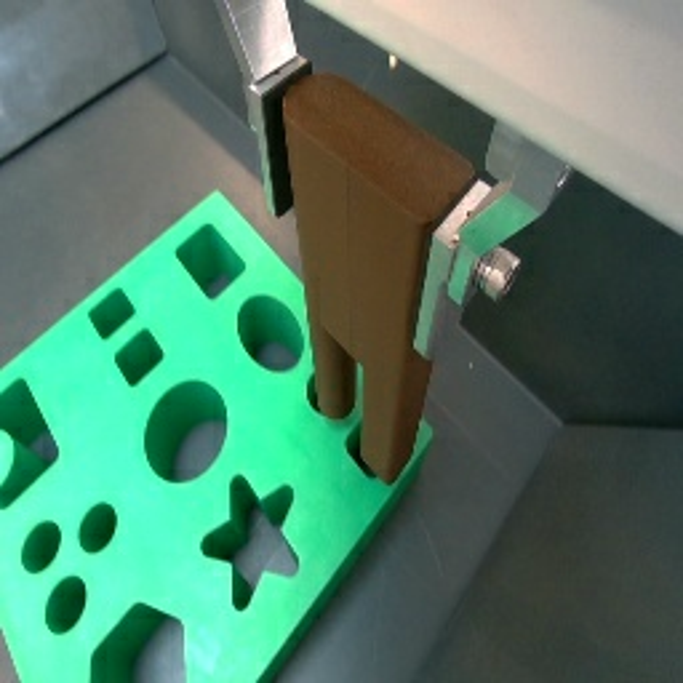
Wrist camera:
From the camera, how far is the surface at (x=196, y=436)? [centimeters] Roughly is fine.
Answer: The depth is 31 cm.
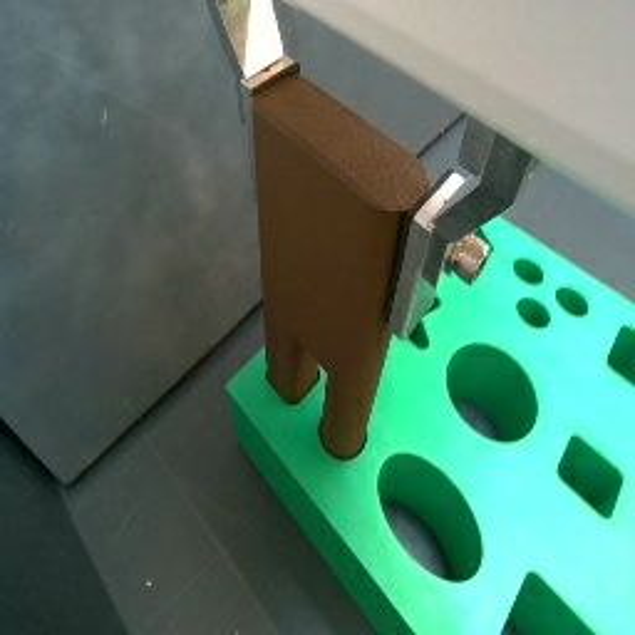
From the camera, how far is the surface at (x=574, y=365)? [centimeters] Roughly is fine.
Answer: The depth is 24 cm.
